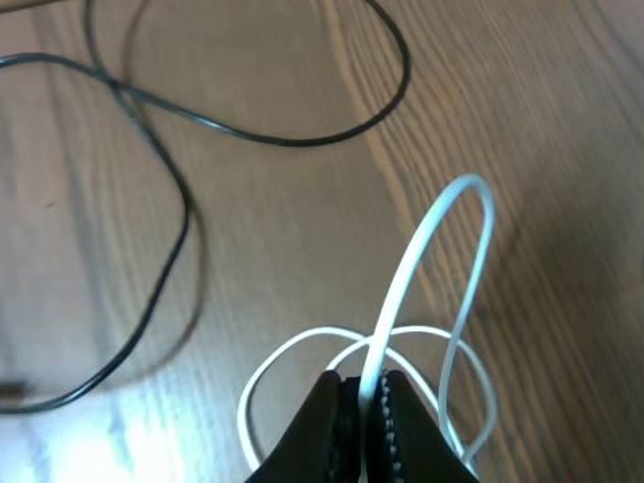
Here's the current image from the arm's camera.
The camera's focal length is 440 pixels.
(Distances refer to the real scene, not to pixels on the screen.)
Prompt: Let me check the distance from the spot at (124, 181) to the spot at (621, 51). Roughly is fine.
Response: around 15 inches

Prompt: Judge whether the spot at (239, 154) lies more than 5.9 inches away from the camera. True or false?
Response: true

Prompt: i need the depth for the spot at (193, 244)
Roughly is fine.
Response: around 11 inches

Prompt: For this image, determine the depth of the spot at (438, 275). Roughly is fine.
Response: around 11 inches

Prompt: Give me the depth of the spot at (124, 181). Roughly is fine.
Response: around 11 inches

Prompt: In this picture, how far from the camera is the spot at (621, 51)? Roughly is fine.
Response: around 12 inches

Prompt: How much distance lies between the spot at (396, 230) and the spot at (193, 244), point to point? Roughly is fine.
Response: around 5 inches

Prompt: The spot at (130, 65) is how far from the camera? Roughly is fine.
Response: around 12 inches

